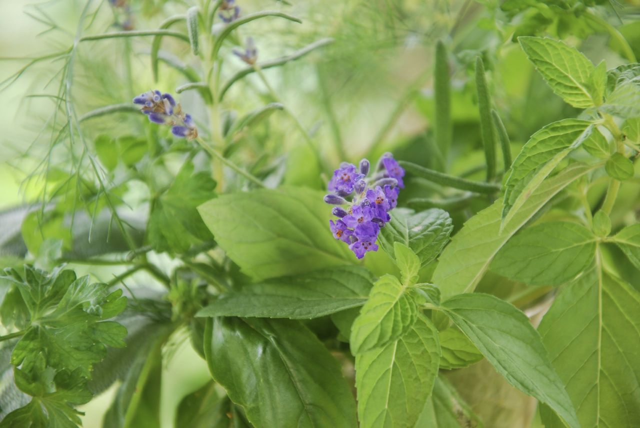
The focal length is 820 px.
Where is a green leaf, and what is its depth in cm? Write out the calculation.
Position in the image: (297, 295)
Edge pixels: (197, 313), (372, 284)
Apparent size = √((372 - 197)² + (313 - 284)²) = 177 px
Real size ≈ 5.6 cm
Distance = focal length × real size / apparent size = 820 × 5.6 / 177 = 25.9 cm
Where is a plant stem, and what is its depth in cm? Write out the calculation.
Position in the image: (230, 163)
Edge pixels: (196, 139), (264, 187)
Apparent size = √((264 - 196)² + (187 - 139)²) = 83 px
Real size ≈ 2.7 cm
Distance = focal length × real size / apparent size = 820 × 2.7 / 83 = 26.7 cm
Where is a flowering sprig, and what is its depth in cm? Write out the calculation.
Position in the image: (364, 201)
Edge pixels: (349, 247), (387, 153)
Apparent size = √((387 - 349)² + (247 - 153)²) = 101 px
Real size ≈ 3.0 cm
Distance = focal length × real size / apparent size = 820 × 3.0 / 101 = 24.4 cm
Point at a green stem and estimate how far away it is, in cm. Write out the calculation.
Position in the image: (450, 180)
Edge pixels: (400, 164), (499, 190)
Apparent size = √((499 - 400)² + (190 - 164)²) = 102 px
Real size ≈ 3.4 cm
Distance = focal length × real size / apparent size = 820 × 3.4 / 102 = 27.3 cm
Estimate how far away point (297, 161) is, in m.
0.325
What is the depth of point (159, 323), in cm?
30.1
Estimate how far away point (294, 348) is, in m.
0.262
